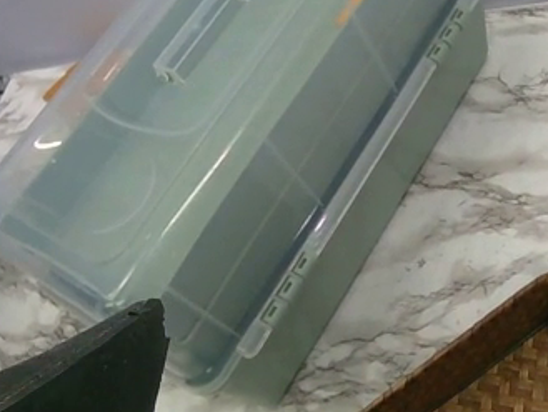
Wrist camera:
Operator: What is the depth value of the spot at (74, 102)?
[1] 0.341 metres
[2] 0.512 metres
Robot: 2
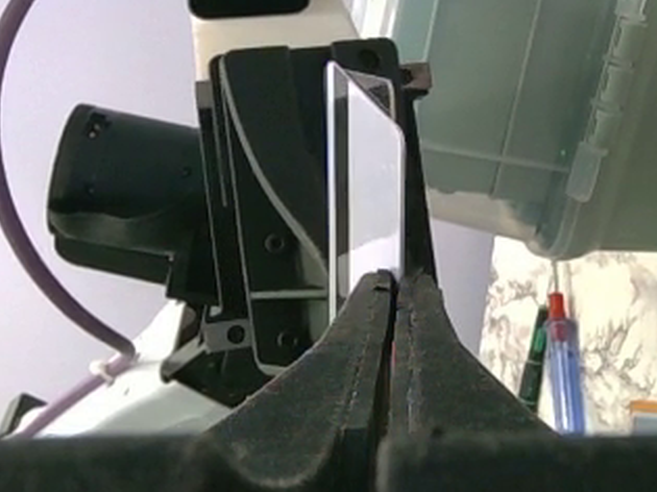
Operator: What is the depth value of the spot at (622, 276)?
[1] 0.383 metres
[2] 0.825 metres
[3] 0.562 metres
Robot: 3
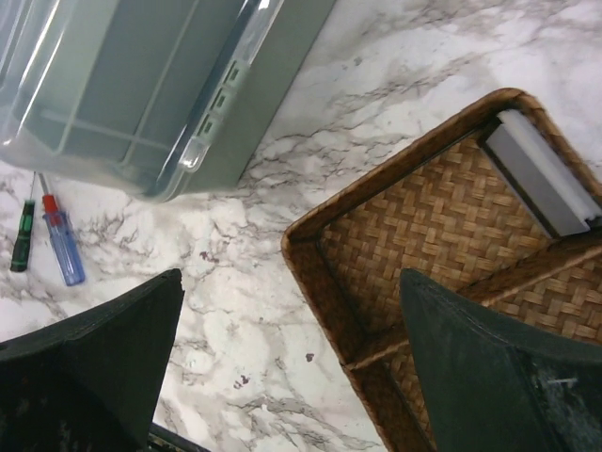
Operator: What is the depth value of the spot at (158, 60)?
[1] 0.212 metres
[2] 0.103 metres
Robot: 1
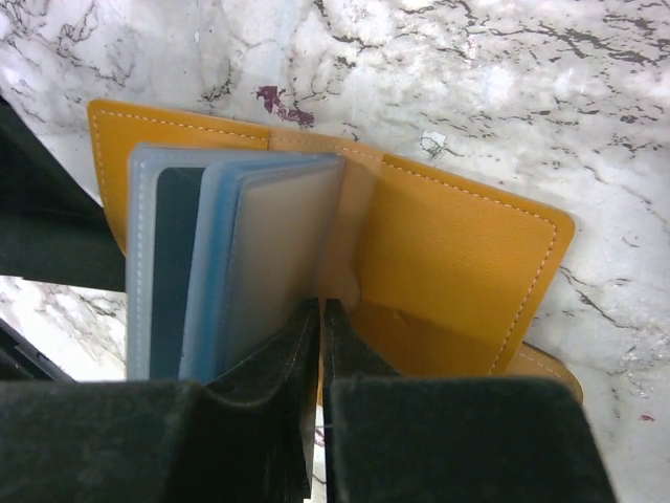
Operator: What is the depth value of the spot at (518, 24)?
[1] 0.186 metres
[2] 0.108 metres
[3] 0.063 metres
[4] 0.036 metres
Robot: 2
